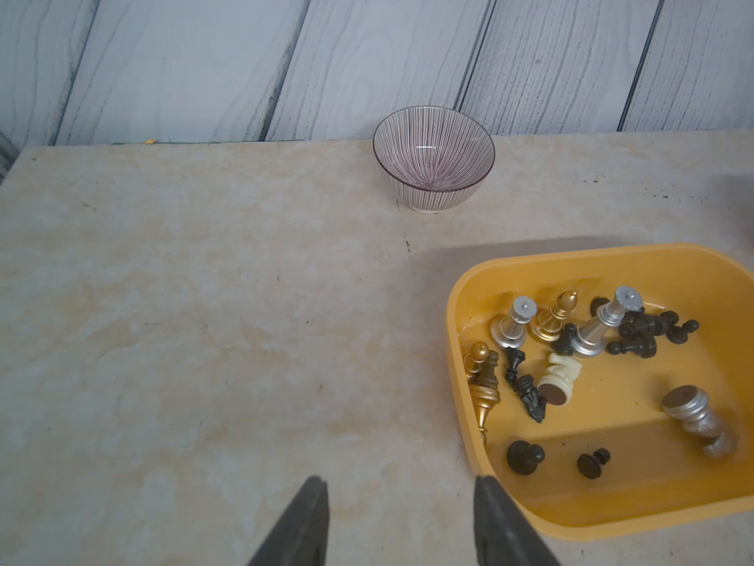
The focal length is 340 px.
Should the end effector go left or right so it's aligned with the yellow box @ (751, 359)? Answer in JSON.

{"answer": "right"}

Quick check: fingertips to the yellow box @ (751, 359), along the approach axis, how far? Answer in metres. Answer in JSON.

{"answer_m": 0.139}

